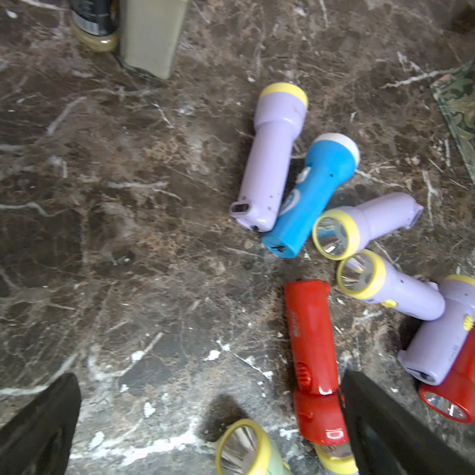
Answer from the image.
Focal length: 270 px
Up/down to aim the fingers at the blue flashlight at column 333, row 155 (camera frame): up
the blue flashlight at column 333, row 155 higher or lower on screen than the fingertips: higher
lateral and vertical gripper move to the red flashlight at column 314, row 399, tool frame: right by 3.4 inches and down by 4.8 inches
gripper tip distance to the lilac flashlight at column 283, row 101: 8.6 inches
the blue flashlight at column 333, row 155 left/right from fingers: right by 4.4 inches
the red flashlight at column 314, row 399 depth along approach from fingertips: 3.0 inches
